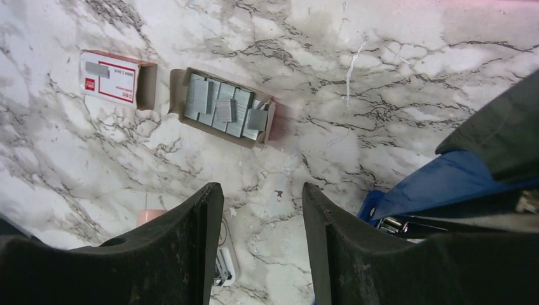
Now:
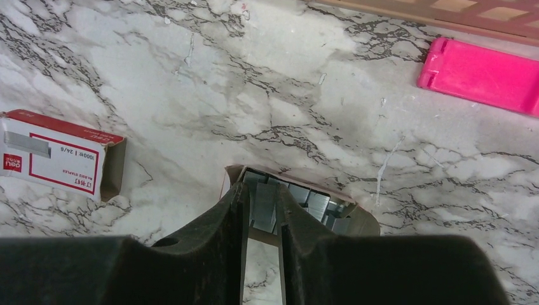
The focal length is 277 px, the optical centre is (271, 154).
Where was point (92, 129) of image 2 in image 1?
[136, 59]
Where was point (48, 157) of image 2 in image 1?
[108, 77]
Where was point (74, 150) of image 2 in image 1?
[122, 71]
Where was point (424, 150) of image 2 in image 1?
[389, 48]
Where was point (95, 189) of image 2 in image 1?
[133, 99]
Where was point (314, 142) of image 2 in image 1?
[289, 51]
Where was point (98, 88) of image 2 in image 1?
[140, 27]
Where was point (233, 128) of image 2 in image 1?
[227, 47]
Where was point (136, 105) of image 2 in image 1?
[162, 37]
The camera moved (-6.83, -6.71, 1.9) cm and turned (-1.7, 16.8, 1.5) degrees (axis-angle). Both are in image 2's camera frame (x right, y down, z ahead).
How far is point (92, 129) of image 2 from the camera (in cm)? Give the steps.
Same point in image 1: (136, 59)
Lens distortion: small
With the camera's turn undone = (136, 59) rotated by (1.7, -16.8, -1.5) degrees = (8, 32)
Parallax in y = 32 - 129 = -97 px
Pixels from centre = 32 - 154 = -122 px
Depth = (focal length * move down - pixels from centre * move ahead) / parallax = (277 * (-6.71) - (-122) * 1.9) / (-97) = (-1858.67 - (-231.8)) / (-97) = -1626.87 / (-97) = 16.8 cm
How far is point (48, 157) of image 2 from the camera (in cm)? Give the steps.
Same point in image 1: (108, 77)
Lens distortion: small
With the camera's turn undone = (108, 77) rotated by (1.7, -16.8, -1.5) degrees = (-35, 52)
Parallax in y = 52 - 157 = -105 px
Pixels from centre = 52 - 154 = -102 px
Depth = (focal length * move down - pixels from centre * move ahead) / parallax = (277 * (-6.71) - (-102) * 1.9) / (-105) = (-1858.67 - (-193.8)) / (-105) = -1664.87 / (-105) = 15.9 cm
